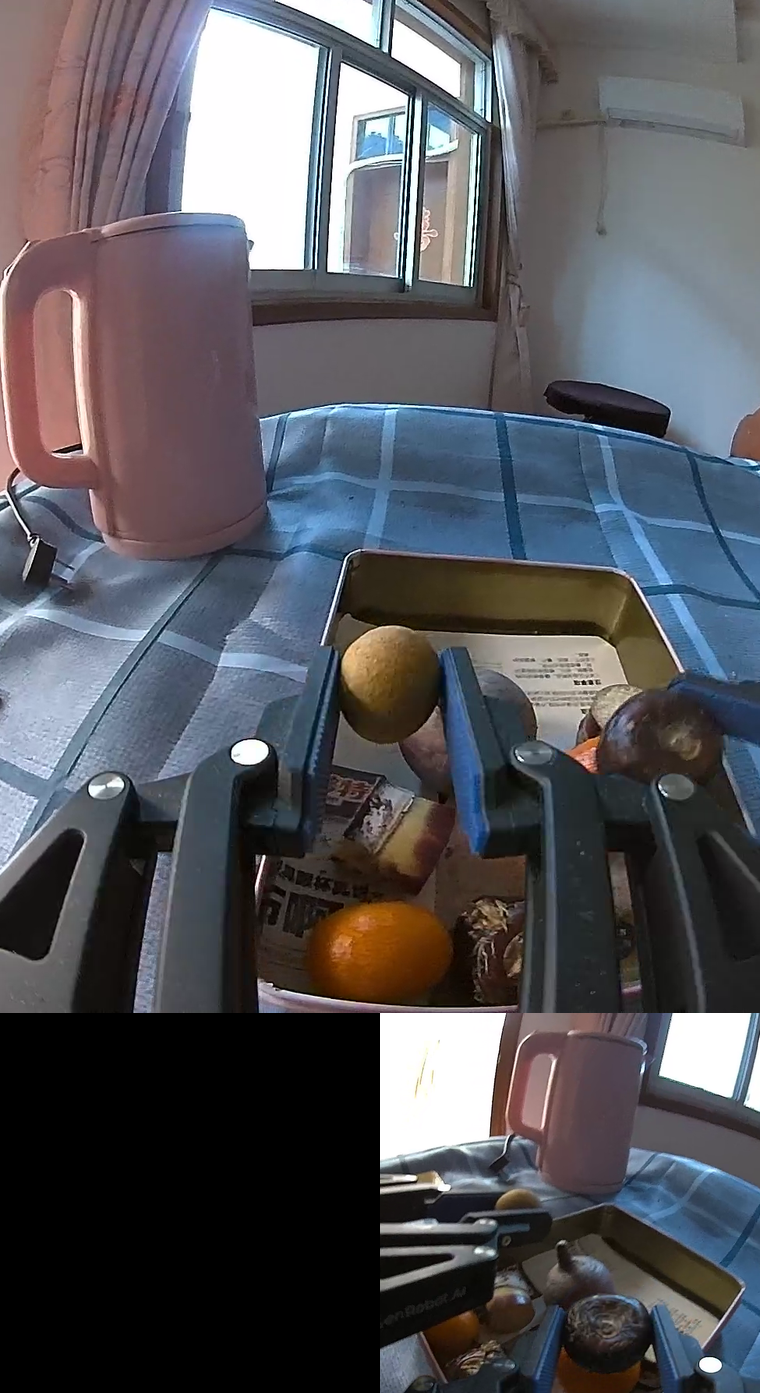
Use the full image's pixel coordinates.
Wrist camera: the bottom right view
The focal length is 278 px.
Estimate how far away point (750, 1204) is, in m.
0.36
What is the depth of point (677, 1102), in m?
1.08
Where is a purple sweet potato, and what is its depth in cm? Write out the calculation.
Position in the image: (578, 1278)
Endpoints: (550, 1270), (615, 1291)
Span in the image = sqrt((615 - 550)^2 + (1291 - 1270)^2) = 68 px
Actual span ≈ 4.4 cm
Distance = focal length * actual span / span in the image = 278 * 4.4 / 68 = 18.0 cm
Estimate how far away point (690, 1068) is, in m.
1.10
